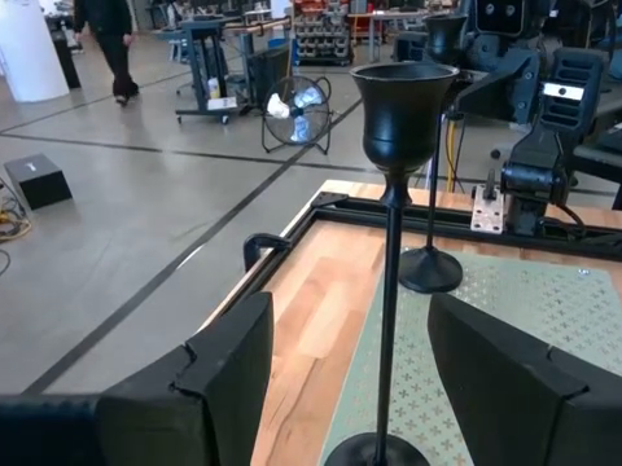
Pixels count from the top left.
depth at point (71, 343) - 185.2 cm
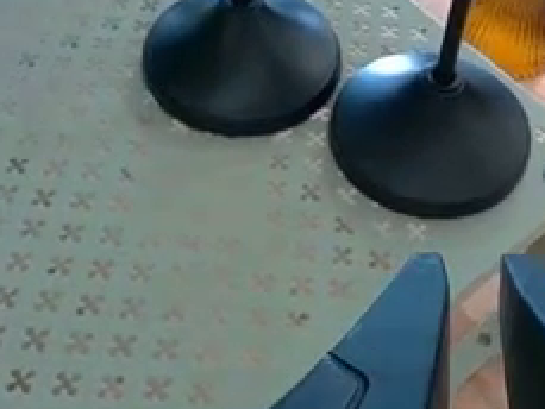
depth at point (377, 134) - 24.4 cm
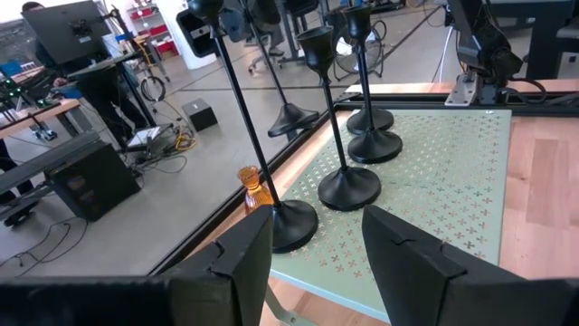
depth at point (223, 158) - 276.6 cm
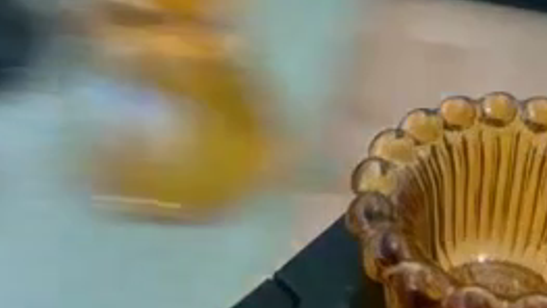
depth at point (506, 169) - 9.5 cm
